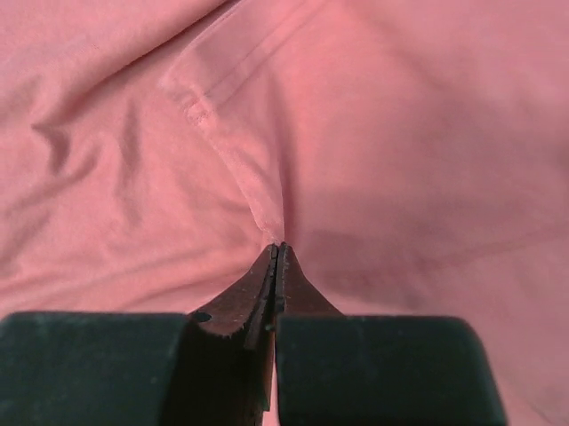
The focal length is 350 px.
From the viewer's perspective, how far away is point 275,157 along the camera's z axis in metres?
0.17

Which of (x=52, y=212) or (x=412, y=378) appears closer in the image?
(x=412, y=378)

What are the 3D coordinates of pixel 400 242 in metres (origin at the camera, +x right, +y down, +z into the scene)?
(0.053, 0.015, 0.171)

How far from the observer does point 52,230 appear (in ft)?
0.60

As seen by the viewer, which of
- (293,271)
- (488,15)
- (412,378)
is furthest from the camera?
(488,15)

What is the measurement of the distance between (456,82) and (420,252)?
80 mm

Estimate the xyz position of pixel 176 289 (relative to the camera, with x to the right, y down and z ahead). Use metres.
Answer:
(-0.061, 0.042, 0.185)

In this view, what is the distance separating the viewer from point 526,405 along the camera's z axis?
7.25 inches

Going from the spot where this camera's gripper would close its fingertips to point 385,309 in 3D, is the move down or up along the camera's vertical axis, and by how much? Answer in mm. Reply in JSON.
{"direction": "down", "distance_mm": 32}

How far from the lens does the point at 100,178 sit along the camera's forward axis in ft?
0.57

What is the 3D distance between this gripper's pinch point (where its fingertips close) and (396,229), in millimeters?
61

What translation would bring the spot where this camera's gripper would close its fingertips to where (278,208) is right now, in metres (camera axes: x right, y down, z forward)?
(-0.001, -0.020, 0.021)

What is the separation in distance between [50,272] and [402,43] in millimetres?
212

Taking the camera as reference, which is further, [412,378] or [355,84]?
[355,84]

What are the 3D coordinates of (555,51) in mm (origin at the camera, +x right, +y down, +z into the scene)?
(114, -69, 149)

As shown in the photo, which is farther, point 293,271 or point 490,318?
point 490,318

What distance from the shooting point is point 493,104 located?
6.11 inches

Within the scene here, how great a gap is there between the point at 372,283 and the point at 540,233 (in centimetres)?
8.3

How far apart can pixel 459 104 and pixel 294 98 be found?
7.4cm

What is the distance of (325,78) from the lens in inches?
6.22

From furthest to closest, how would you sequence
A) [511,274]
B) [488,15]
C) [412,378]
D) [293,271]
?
[511,274], [488,15], [293,271], [412,378]

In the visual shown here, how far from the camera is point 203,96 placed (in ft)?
0.53

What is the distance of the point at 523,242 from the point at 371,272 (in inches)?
2.91

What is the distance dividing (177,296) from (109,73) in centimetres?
11.6

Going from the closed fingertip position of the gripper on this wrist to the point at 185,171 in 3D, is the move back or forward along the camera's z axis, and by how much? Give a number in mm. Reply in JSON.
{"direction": "forward", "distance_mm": 22}

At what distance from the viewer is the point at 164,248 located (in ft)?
0.59

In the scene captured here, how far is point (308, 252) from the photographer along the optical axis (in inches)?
6.91
